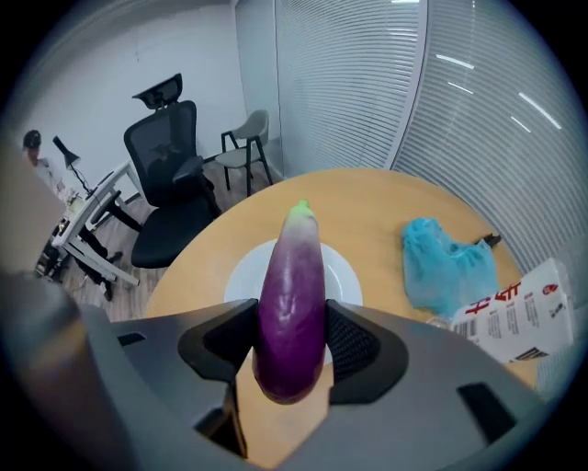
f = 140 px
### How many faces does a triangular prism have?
A triangular prism has five faces.

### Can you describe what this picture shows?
A gripper holds a purple eggplant above a white plate on a wooden-looking table, with a blue bag, a red and white package, office chairs and a person in the background.

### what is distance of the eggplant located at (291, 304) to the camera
From the viewpoint of this photo, the eggplant located at (291, 304) is 7.9 cm away.

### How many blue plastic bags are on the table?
Just one

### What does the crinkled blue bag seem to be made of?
It seems to be made of thin plastic.

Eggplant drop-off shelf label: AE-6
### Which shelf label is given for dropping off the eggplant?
The shelf label is AE-6.

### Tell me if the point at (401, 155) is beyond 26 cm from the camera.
yes

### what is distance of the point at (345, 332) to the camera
From where the picture was taken, the point at (345, 332) is about 6.3 cm away.

